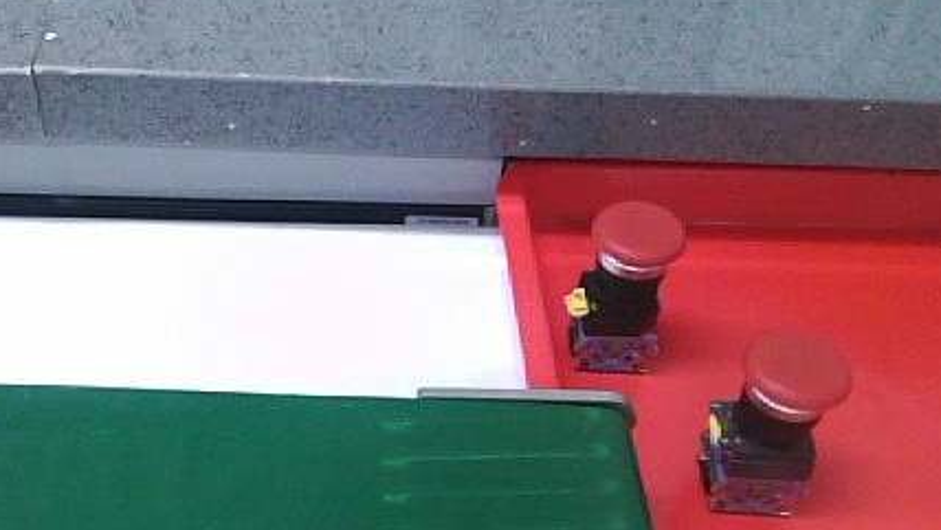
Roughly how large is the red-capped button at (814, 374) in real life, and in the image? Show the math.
Real size ≈ 3.6 cm
Endpoints: (746, 374), (851, 374)
Apparent size = 851 - 746 = 105 px
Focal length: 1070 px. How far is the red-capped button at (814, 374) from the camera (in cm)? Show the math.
Distance = focal length · real size / apparent size = 1070 · 3.6 / 105 = 36.7 cm
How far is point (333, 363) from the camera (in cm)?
49.8
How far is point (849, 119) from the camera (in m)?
0.491
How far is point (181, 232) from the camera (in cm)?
56.1
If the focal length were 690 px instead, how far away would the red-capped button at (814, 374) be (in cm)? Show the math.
Distance = focal length · real size / apparent size = 690 · 3.6 / 105 = 23.7 cm
